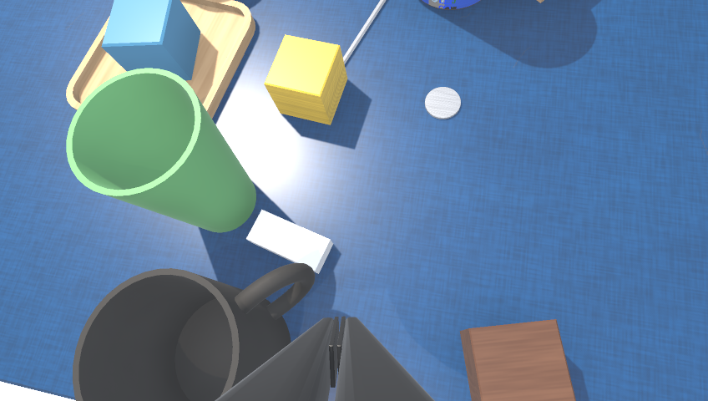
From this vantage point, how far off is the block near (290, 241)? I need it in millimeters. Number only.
284

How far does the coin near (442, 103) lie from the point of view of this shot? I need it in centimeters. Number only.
31.4

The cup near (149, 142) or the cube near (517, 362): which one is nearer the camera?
cube

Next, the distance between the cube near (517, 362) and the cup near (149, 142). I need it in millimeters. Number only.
237

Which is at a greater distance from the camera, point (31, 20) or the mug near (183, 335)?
point (31, 20)

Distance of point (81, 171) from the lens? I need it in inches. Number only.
8.1

